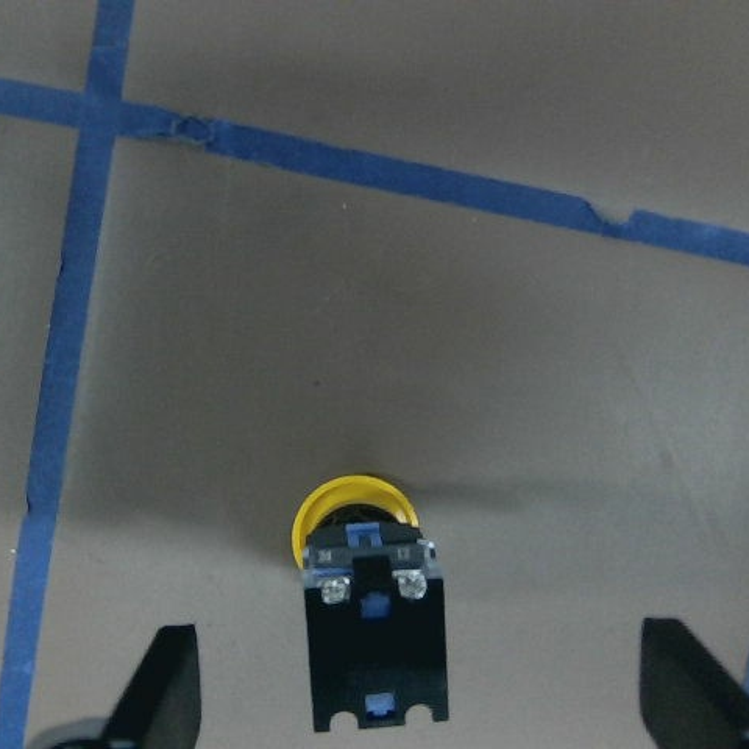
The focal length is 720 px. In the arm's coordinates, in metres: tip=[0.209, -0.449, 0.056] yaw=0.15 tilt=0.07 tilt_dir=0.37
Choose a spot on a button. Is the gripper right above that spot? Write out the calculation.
Button: at (370, 626)
Where the gripper would land: (414, 636)
Offset right in the picture ≈ -0.010 m
Offset up in the picture ≈ 0.006 m
Picture right, in the arm's axes = (cos(yaw), sin(yaw)) = (cos(0.15), sin(0.15)) = (0.989, 0.149)
Picture up, in the arm's axes = (-sin(yaw), cos(yaw)) = (-0.149, 0.989)
Move = offset right * picture right + offset up * picture up = -0.010 * (0.989, 0.149) + 0.006 * (-0.149, 0.989) = (-0.011, 0.004) m
Goal = tip + move = (0.209, -0.449) + (-0.011, 0.004) = (0.198, -0.445) m
Distance to move = sqrt((-0.011)^2 + 0.004^2) = 0.012 m
Lined up (within 0.02 m)? 0.012 < 0.02, so yes
